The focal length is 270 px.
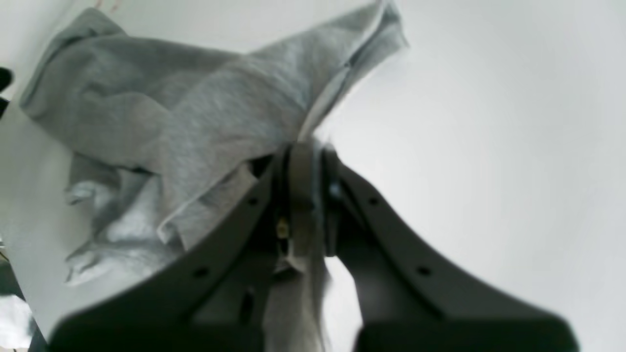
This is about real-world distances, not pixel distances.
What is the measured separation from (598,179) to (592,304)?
0.242 ft

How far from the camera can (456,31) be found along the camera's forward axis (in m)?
0.228

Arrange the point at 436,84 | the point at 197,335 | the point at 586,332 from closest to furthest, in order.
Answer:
the point at 197,335 → the point at 586,332 → the point at 436,84

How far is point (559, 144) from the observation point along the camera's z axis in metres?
0.176

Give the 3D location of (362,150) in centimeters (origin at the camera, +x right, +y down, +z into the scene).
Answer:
(3.9, -2.1, 22.0)

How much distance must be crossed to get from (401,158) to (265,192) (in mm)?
146

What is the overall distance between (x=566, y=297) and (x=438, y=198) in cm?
8.5

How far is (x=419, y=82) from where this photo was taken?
0.225 metres

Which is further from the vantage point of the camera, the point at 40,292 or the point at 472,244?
the point at 40,292

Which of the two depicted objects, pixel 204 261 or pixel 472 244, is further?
pixel 472 244

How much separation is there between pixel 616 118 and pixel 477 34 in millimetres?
112

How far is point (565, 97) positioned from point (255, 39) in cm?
29.7

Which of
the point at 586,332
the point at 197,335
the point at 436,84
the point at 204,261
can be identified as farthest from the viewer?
the point at 436,84

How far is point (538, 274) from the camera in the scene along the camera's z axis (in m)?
0.156

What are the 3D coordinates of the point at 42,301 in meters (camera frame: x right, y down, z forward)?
(-0.304, 0.140, 0.294)

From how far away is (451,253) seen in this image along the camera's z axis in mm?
173

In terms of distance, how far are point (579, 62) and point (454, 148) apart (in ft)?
0.346

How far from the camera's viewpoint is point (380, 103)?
9.05 inches

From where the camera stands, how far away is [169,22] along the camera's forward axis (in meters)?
0.390

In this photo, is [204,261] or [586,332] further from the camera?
[586,332]

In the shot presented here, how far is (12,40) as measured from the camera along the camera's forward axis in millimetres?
532

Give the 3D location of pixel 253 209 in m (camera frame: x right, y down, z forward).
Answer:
(-0.018, 0.010, 0.080)

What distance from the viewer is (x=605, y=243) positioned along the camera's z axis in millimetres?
150
